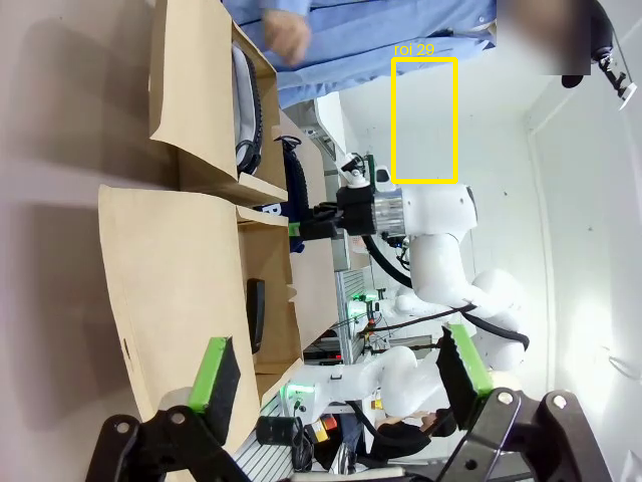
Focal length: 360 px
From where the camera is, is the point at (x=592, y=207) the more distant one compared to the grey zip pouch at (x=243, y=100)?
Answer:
Yes
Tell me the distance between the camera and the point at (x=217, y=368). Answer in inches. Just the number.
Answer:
5
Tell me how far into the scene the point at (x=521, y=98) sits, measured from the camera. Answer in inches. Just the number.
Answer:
112
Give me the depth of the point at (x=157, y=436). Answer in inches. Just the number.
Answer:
3
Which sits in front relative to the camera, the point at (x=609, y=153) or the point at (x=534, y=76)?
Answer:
point at (x=609, y=153)
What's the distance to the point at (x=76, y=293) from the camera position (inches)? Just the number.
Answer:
11
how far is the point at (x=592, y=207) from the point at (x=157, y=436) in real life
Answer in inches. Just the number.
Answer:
118
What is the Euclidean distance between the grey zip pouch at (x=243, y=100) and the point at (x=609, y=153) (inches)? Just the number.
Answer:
101
